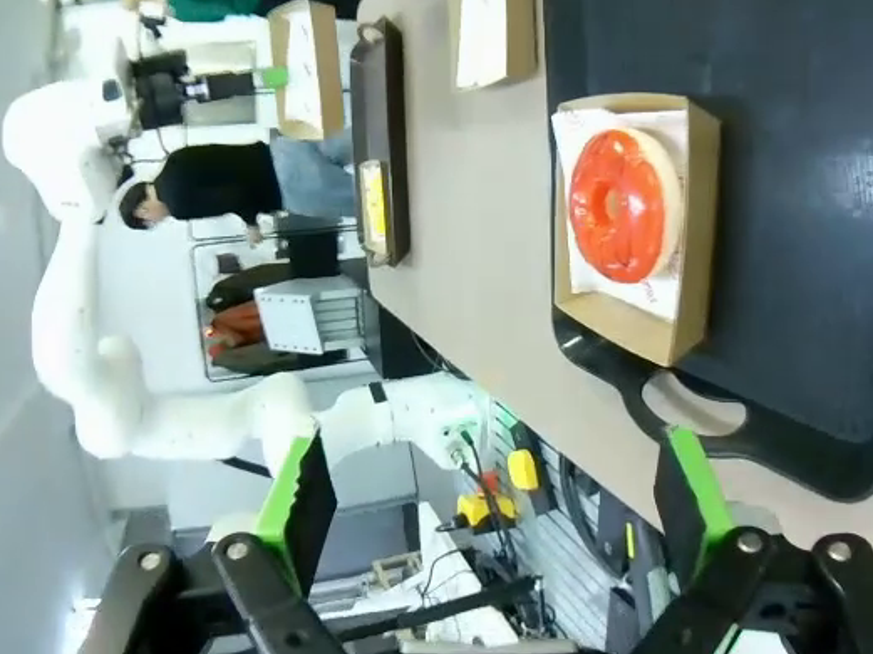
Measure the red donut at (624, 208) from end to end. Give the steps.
Physical size: about 8.9 cm
Edge pixels: (625, 129), (625, 282)
Apparent size = 282 - 129 = 153 px
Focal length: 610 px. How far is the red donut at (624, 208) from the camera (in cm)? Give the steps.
Depth = focal length * physical size / apparent size = 610 * 8.9 / 153 = 35.5 cm
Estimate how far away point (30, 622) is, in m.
2.15
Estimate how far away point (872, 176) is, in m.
0.22
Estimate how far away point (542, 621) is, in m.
0.89
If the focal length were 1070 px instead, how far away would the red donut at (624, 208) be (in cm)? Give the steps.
Depth = focal length * physical size / apparent size = 1070 * 8.9 / 153 = 62.2 cm
